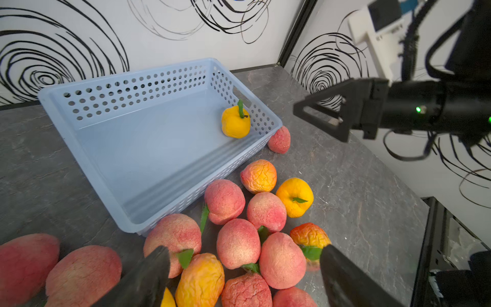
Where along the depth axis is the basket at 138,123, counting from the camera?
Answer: About 36.1 centimeters.
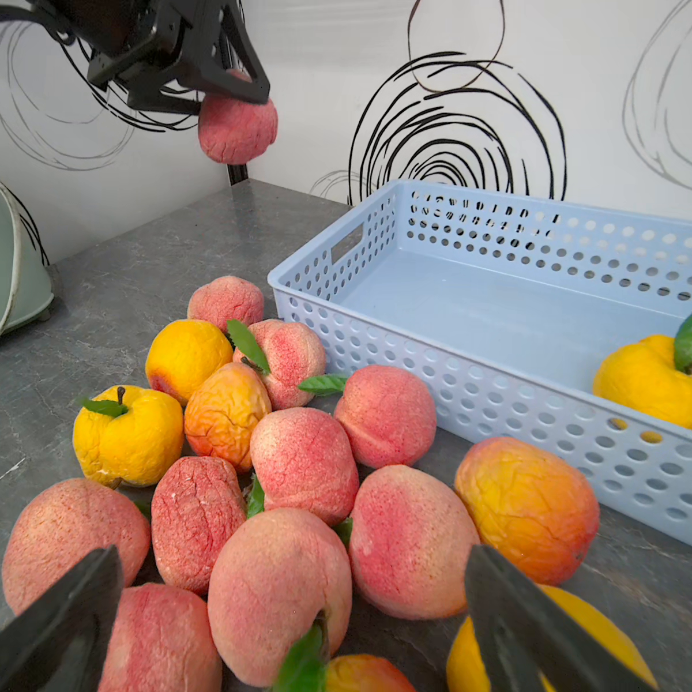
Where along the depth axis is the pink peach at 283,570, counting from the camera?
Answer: About 16.4 centimeters.
